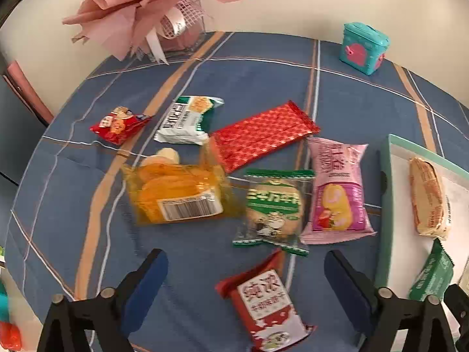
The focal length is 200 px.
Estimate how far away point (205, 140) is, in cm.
21.7
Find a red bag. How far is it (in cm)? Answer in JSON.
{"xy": [242, 141], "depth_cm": 21.2}
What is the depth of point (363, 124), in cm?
22.0
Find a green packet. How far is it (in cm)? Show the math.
Position in the image: (275, 199)
Endpoints: (271, 243), (282, 170)
Apparent span = sqrt((282 - 271)^2 + (243 - 170)^2) = 74 px
Actual span: about 6.7 cm
Depth = focal length * actual span / apparent span = 200 * 6.7 / 74 = 18.1 cm
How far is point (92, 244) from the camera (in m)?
0.185
